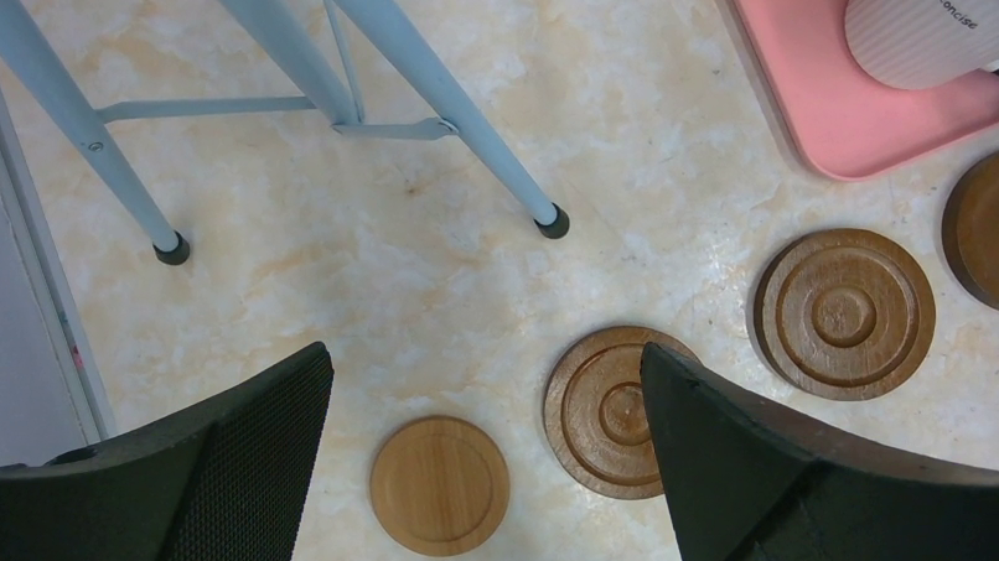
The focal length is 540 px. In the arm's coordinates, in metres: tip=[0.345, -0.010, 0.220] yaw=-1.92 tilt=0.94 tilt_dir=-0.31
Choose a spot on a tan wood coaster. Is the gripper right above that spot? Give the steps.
Tan wood coaster: pixel (842, 300)
Spot straight below the gripper: (499, 338)
Gap right in the picture ≈ 0.219 m
Gap up in the picture ≈ 0.025 m
Picture right, in the arm's axes = (cos(yaw), sin(yaw)) = (cos(-1.92), sin(-1.92)) = (-0.342, -0.940)
Picture up, in the arm's axes = (-sin(yaw), cos(yaw)) = (0.940, -0.342)
Move = gap right * picture right + gap up * picture up = 0.219 * (-0.342, -0.940) + 0.025 * (0.940, -0.342) = (-0.051, -0.214) m
New position = tip + move = (0.345, -0.010) + (-0.051, -0.214) = (0.294, -0.224) m
Distance to move = sqrt((-0.051)^2 + (-0.214)^2) = 0.220 m
Lined up (within 0.02 m)? 0.220 >= 0.02, so no
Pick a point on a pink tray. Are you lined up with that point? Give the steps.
Pink tray: pixel (864, 125)
Spot straight below the gripper: (499, 338)
Gap right in the picture ≈ 0.237 m
Gap up in the picture ≈ 0.139 m
Picture right, in the arm's axes = (cos(yaw), sin(yaw)) = (cos(-1.92), sin(-1.92)) = (-0.342, -0.940)
Picture up, in the arm's axes = (-sin(yaw), cos(yaw)) = (0.940, -0.342)
Move = gap right * picture right + gap up * picture up = 0.237 * (-0.342, -0.940) + 0.139 * (0.940, -0.342) = (0.050, -0.270) m
New position = tip + move = (0.345, -0.010) + (0.050, -0.270) = (0.395, -0.280) m
Distance to move = sqrt(0.050^2 + (-0.270)^2) = 0.275 m
Lined up (within 0.02 m)? 0.275 >= 0.02, so no
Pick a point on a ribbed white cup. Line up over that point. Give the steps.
Ribbed white cup: pixel (922, 34)
Spot straight below the gripper: (499, 338)
Gap right in the picture ≈ 0.235 m
Gap up in the picture ≈ 0.171 m
Picture right, in the arm's axes = (cos(yaw), sin(yaw)) = (cos(-1.92), sin(-1.92)) = (-0.342, -0.940)
Picture up, in the arm's axes = (-sin(yaw), cos(yaw)) = (0.940, -0.342)
Move = gap right * picture right + gap up * picture up = 0.235 * (-0.342, -0.940) + 0.171 * (0.940, -0.342) = (0.080, -0.279) m
New position = tip + move = (0.345, -0.010) + (0.080, -0.279) = (0.425, -0.289) m
Distance to move = sqrt(0.080^2 + (-0.279)^2) = 0.290 m
Lined up already (within 0.02 m)? 0.290 >= 0.02, so no
